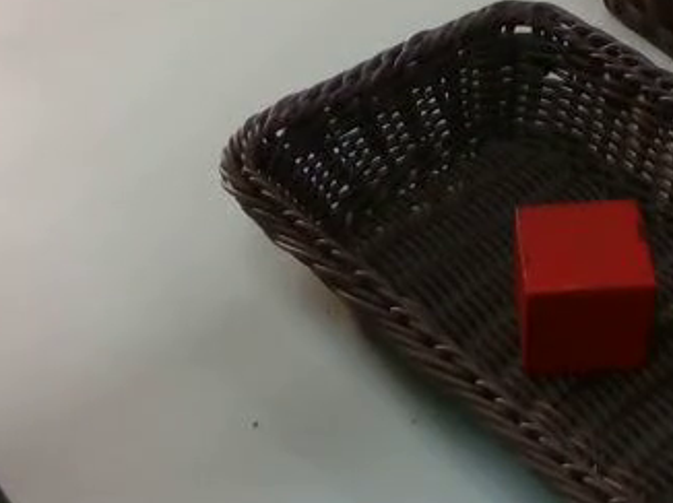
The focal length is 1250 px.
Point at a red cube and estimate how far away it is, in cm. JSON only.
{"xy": [587, 287], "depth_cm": 47.8}
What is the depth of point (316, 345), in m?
0.55
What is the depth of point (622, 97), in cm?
57.9
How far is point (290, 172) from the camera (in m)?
0.56
